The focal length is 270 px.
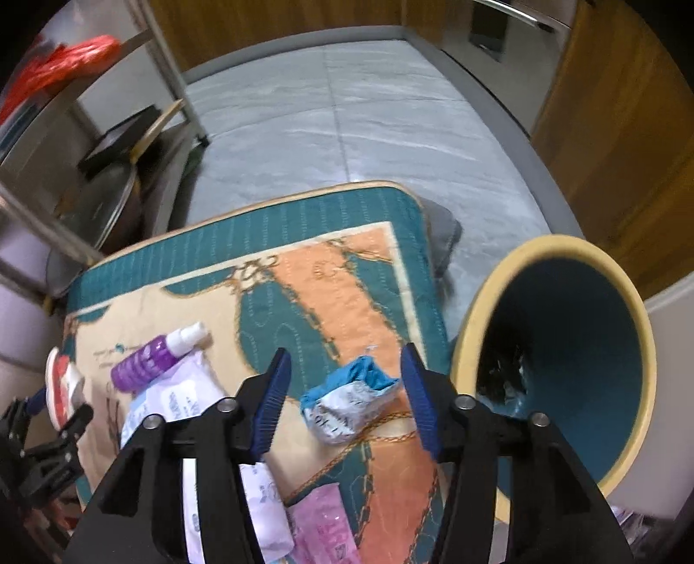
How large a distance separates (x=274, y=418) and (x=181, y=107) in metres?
0.707

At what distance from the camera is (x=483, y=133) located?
58.9cm

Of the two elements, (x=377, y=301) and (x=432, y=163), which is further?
(x=432, y=163)

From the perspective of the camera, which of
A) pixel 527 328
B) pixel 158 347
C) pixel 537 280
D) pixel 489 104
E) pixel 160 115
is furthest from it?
pixel 489 104

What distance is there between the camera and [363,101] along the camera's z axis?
67.1 centimetres

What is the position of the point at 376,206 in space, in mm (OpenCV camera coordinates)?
(26, -73, 233)

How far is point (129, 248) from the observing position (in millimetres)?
252

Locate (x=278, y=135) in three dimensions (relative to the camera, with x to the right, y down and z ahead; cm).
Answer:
(-19.2, -41.8, 63.6)

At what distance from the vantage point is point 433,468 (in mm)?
153

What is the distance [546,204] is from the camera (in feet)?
1.499

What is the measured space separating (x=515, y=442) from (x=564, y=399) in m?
0.329

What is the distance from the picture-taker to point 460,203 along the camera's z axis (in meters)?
0.506

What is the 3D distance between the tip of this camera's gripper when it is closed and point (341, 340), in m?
0.068

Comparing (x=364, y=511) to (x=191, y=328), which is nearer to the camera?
(x=364, y=511)

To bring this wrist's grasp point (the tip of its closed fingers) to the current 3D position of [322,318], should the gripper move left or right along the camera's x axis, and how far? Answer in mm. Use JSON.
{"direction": "left", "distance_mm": 21}

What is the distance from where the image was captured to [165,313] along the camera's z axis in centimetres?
22.1

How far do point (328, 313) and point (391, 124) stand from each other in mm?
629

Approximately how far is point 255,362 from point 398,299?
0.405 feet

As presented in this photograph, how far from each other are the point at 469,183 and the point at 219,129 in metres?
0.768

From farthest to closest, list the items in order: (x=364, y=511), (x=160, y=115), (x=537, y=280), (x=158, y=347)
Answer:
(x=160, y=115)
(x=537, y=280)
(x=158, y=347)
(x=364, y=511)

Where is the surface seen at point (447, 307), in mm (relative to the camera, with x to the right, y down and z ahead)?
(171, 36, 435)

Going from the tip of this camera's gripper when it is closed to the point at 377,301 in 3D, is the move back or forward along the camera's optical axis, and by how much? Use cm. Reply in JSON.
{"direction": "forward", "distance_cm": 7.4}

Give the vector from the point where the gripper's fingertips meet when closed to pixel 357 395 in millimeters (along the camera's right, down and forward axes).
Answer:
(4, 20, 1)

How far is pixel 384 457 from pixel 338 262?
156 millimetres

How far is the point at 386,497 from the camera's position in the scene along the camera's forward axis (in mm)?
149

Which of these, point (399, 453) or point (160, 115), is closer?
point (399, 453)

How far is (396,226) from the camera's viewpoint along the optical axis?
0.223 m
